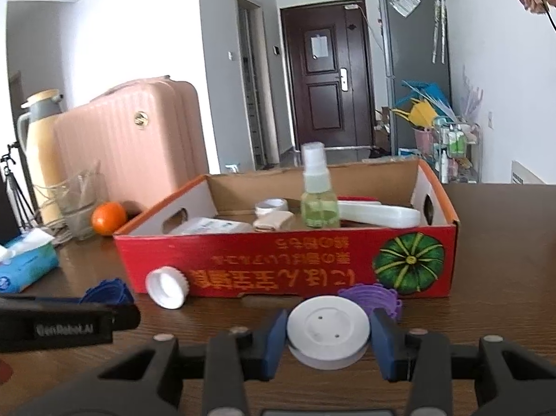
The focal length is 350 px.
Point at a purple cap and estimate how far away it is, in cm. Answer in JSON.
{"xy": [372, 298], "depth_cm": 26.9}
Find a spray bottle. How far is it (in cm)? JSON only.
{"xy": [320, 212], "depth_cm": 30.3}
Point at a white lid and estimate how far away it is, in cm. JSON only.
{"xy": [168, 287], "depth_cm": 30.8}
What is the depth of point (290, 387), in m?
0.220
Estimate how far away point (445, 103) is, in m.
2.327
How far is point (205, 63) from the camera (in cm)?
253.0
